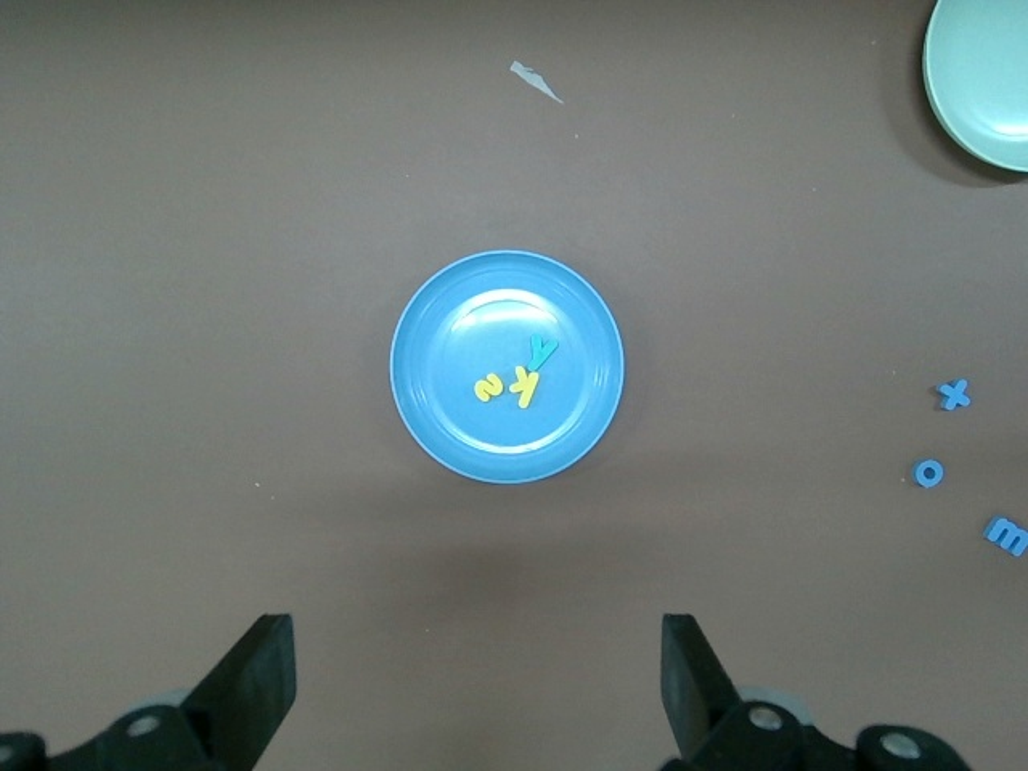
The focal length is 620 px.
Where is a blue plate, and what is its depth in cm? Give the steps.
Position in the image: (508, 357)
Endpoints: (391, 367), (624, 367)
Size in pixels = 624 − 391 = 233 px
Actual size ≈ 19.7 cm
Depth = focal length × actual size ÷ size in pixels = 620 × 19.7 ÷ 233 = 52.4 cm
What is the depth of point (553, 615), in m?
0.57
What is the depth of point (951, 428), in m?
0.56
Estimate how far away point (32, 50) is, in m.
0.53
